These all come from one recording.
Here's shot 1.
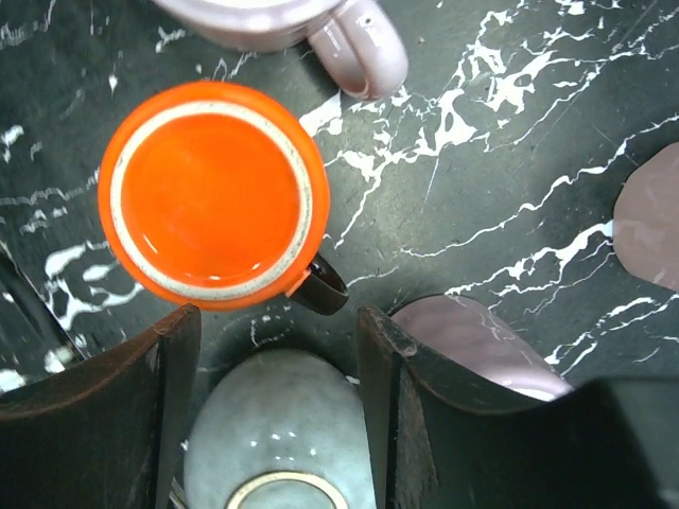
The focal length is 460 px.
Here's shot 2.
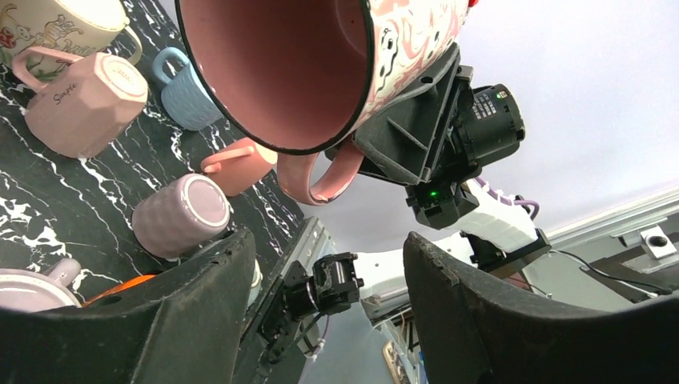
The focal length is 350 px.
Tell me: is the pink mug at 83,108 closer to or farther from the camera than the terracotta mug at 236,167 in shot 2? closer
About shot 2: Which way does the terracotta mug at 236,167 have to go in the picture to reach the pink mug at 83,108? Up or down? up
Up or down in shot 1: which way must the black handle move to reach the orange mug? up
